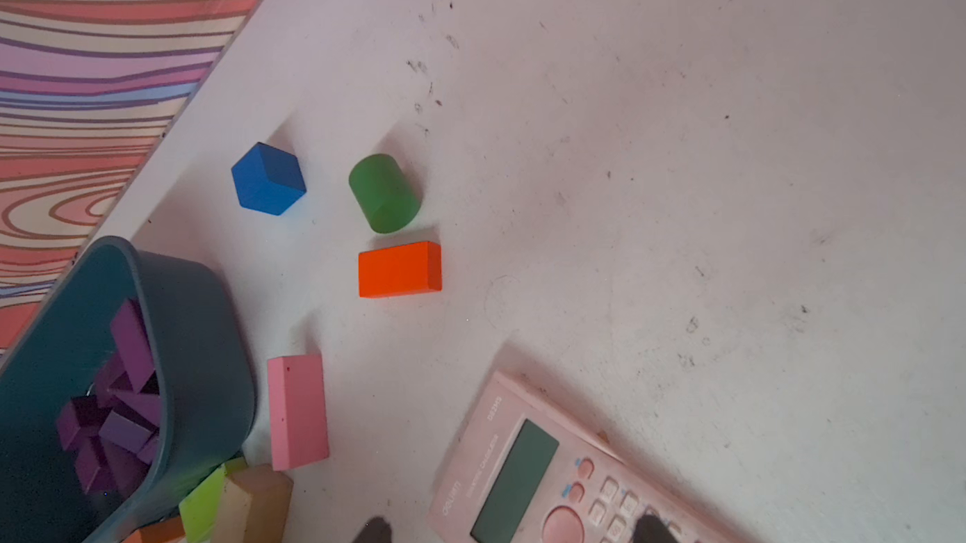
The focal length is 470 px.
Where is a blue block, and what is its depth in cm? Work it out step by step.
Position in the image: (270, 183)
Opposite edges: (242, 205), (293, 155)
Size in pixels = √((293 - 242)² + (205 - 155)²) = 71 px
True size ≈ 4.6 cm
Depth = focal length · true size / size in pixels = 470 · 4.6 / 71 = 30.5 cm
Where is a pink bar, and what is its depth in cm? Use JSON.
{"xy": [298, 418], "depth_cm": 28.0}
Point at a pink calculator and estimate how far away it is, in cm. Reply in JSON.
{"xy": [539, 502], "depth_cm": 21.3}
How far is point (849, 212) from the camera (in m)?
0.183
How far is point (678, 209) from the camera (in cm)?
21.1
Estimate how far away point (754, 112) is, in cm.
20.1
